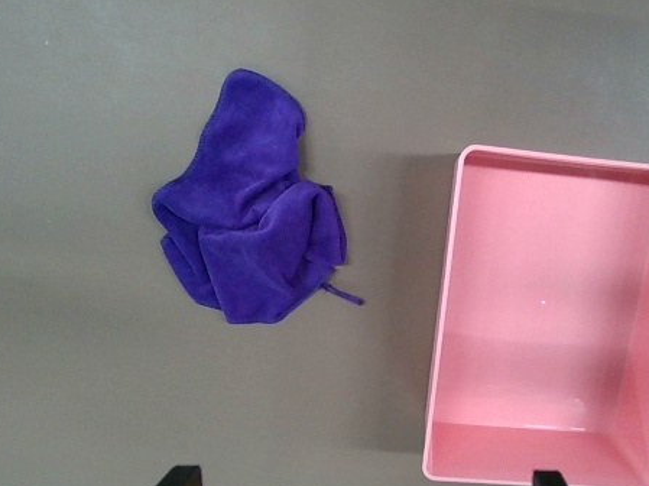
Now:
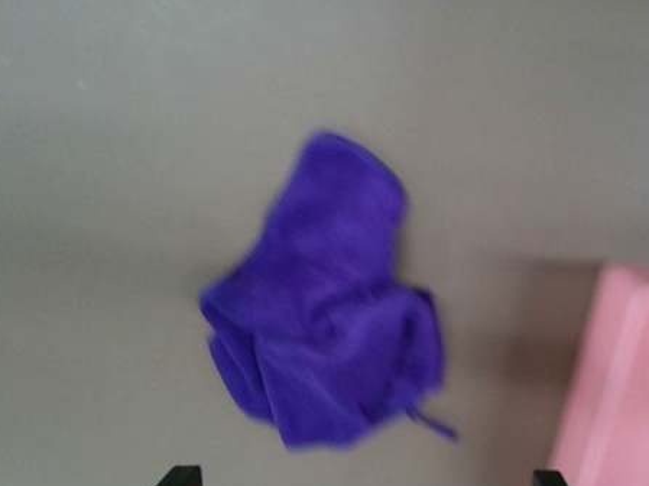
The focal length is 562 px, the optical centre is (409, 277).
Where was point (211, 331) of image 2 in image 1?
[163, 232]
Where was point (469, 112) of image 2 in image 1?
[344, 46]
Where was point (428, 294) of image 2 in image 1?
[328, 187]
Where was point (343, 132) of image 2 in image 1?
[254, 68]
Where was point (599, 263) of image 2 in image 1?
[453, 153]
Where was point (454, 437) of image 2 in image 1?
[361, 304]
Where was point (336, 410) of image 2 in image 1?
[265, 282]
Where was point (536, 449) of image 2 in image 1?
[426, 307]
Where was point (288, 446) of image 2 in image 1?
[231, 322]
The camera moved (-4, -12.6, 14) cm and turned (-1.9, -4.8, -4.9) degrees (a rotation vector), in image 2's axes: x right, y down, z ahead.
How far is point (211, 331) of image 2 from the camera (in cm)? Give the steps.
In image 1: (163, 232)
Lens distortion: small
With the camera's turn undone = (163, 232) rotated by (1.9, 4.8, 4.9) degrees = (222, 197)
Shift in y = 197 - 331 = -134 px
Pixels from centre = 197 - 277 = -80 px
Depth = (focal length * move down - pixels from centre * move ahead) / shift = (562 * (-12.6) - (-80) * 14) / (-134) = (-7081.2 - (-1120)) / (-134) = -5961.2 / (-134) = 44.5 cm
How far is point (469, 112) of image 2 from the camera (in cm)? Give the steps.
In image 1: (344, 46)
Lens distortion: small
With the camera's turn undone = (344, 46) rotated by (1.9, 4.8, 4.9) degrees = (412, 22)
Shift in y = 22 - 112 = -90 px
Pixels from centre = 22 - 277 = -255 px
Depth = (focal length * move down - pixels from centre * move ahead) / shift = (562 * (-12.6) - (-255) * 14) / (-90) = (-7081.2 - (-3570)) / (-90) = -3511.2 / (-90) = 39.0 cm
